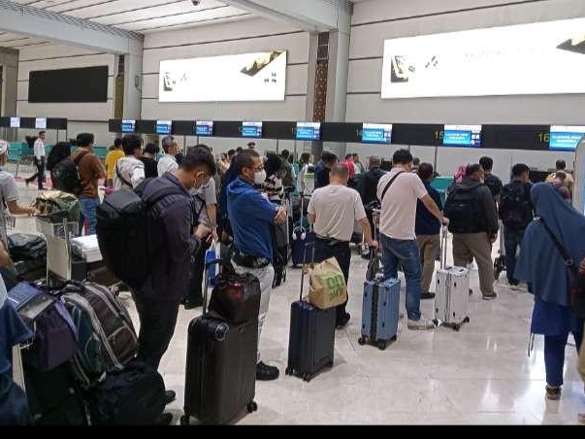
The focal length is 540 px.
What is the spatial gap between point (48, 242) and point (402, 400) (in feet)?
9.57

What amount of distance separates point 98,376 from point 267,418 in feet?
3.54

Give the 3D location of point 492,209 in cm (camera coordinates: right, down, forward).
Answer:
(214, -11, 576)

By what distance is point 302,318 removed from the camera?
378 cm

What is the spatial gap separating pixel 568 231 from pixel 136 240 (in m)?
2.71

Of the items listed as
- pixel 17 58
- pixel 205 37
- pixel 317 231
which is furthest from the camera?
pixel 17 58

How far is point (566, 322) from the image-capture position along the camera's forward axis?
11.8 ft

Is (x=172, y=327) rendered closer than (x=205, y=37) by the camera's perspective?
Yes

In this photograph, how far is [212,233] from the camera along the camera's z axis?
4.83 m

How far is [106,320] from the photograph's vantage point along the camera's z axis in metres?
2.56

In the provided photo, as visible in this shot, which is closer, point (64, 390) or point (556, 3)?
point (64, 390)

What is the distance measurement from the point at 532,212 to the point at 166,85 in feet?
57.1

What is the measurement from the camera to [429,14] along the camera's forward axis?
14.2 metres

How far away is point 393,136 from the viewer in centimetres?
1278

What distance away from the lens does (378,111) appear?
15.4m

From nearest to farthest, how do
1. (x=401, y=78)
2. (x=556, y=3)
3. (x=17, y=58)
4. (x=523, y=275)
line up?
1. (x=523, y=275)
2. (x=556, y=3)
3. (x=401, y=78)
4. (x=17, y=58)

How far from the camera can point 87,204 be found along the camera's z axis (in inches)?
236

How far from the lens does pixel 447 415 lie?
3.36m

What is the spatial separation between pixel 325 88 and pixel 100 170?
1086 cm

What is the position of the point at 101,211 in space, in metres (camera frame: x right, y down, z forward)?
(-0.96, -0.04, 2.74)

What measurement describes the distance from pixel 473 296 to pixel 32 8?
1826 cm

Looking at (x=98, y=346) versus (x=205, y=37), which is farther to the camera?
(x=205, y=37)

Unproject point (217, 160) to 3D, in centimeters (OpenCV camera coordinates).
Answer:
(-110, -86, 800)
